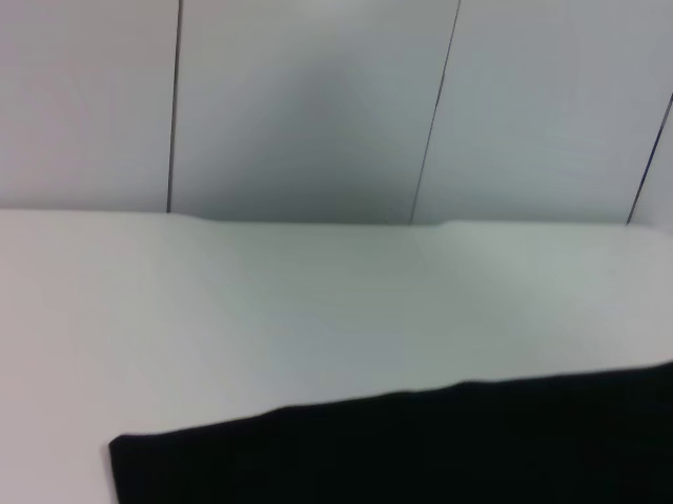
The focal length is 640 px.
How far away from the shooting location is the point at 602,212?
0.898 metres

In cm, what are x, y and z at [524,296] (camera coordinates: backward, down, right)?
(-65.6, 4.3, 19.9)

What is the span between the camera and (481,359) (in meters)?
0.532

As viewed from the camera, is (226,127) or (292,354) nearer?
(292,354)

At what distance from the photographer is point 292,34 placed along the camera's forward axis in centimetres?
64.1

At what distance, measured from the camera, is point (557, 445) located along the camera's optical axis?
439 mm

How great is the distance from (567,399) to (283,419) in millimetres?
221

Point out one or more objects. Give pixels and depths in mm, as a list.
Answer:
- panelled wall (317, 105): 683 mm

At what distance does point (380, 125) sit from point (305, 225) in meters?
0.142

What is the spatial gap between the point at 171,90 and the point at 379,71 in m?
0.218

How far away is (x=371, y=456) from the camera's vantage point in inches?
15.93

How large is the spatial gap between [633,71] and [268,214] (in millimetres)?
489

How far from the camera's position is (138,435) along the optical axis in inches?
15.44

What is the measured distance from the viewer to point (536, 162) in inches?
32.35

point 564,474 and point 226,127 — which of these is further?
point 226,127

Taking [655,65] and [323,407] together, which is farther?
[655,65]

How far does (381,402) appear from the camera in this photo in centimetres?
45.7

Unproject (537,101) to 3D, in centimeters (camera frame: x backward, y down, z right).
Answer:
(-77.8, -18.6, 25.1)
